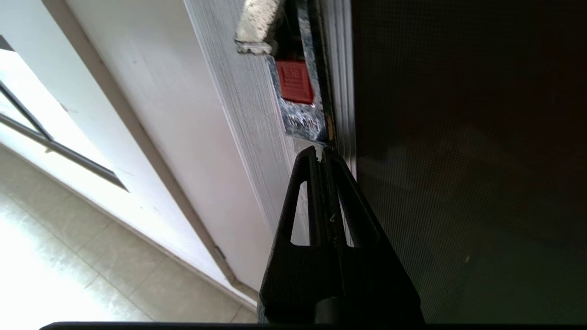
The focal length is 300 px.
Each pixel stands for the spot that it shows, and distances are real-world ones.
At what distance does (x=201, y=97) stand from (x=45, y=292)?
73.39 inches

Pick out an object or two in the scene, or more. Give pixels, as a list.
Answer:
- red latch [296, 82]

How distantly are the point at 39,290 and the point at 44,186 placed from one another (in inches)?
39.97

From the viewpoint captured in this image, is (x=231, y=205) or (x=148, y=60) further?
(x=231, y=205)

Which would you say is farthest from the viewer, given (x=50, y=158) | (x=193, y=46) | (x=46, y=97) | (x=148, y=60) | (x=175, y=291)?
(x=50, y=158)

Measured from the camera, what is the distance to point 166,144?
75.8 centimetres

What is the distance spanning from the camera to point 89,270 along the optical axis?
170.7 cm

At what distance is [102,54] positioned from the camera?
0.635 m

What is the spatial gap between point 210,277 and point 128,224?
0.717 meters

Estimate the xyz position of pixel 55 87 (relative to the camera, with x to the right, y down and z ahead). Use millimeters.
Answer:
(-686, -220, 846)

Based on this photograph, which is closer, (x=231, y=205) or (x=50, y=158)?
(x=231, y=205)

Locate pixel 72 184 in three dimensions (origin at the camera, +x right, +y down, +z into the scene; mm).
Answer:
(-1545, 144, 2054)

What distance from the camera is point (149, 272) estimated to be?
5.341 ft

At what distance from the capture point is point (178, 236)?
49.09 inches

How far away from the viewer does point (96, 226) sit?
1.948 m

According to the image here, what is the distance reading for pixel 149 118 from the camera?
71.5 centimetres

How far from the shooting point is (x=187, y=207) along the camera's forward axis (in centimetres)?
97.5

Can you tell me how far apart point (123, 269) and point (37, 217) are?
3.206 feet
